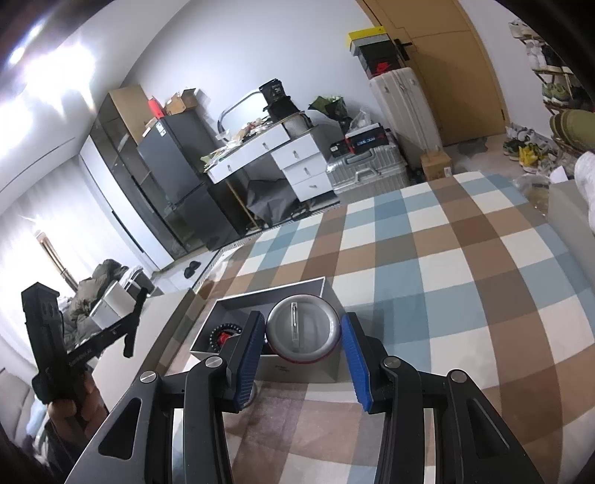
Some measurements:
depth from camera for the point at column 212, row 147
~2.015 meters.
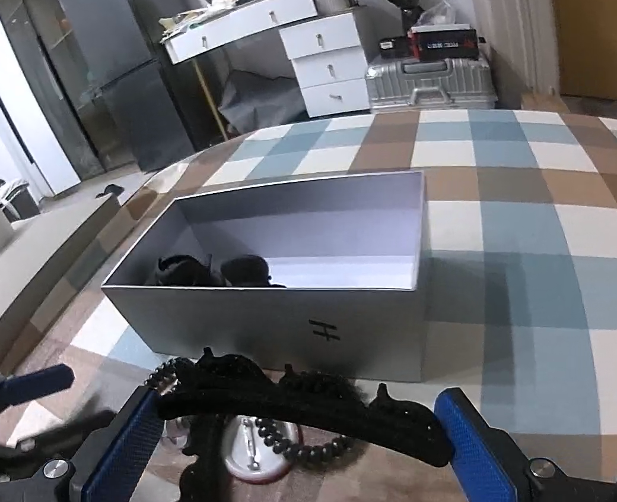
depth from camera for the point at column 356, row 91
~1.566 meters.
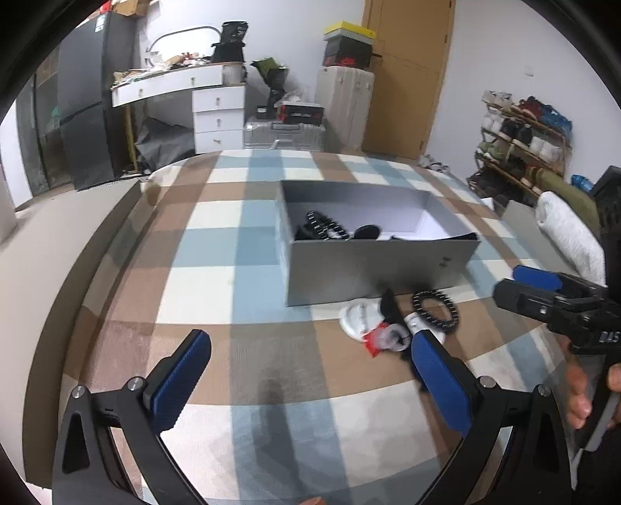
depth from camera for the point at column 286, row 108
~1.135 meters.
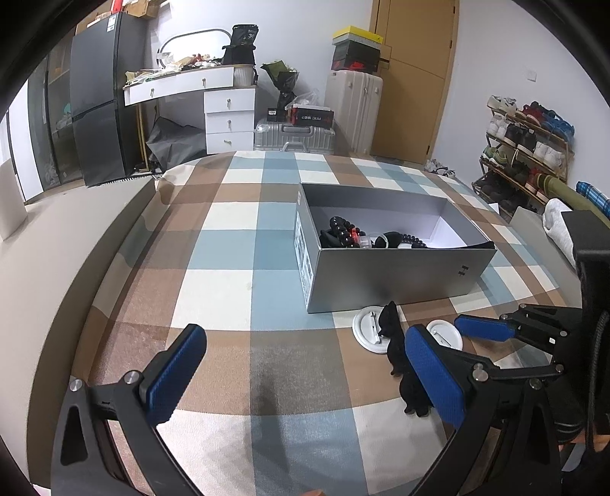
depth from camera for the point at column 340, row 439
~0.113 meters.
